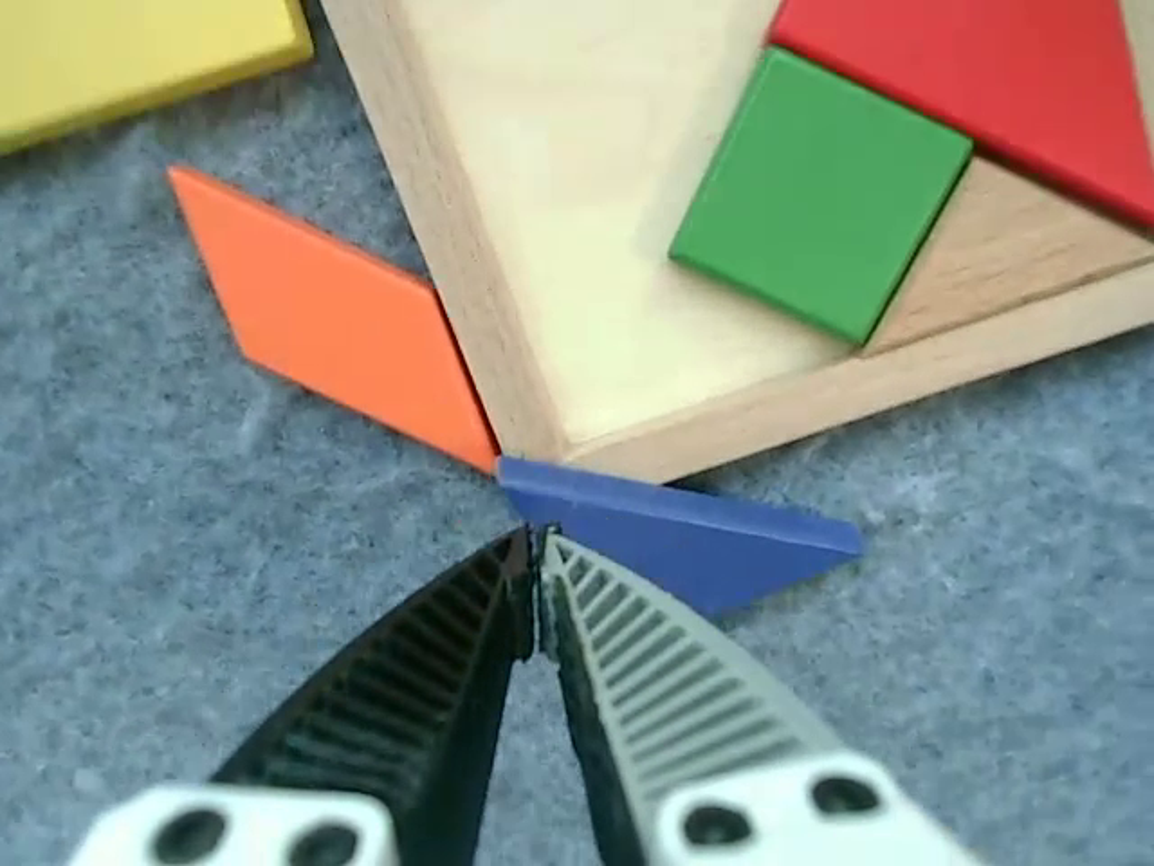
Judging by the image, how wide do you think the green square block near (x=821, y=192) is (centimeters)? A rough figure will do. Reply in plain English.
The green square block near (x=821, y=192) has a width of 4 centimeters.

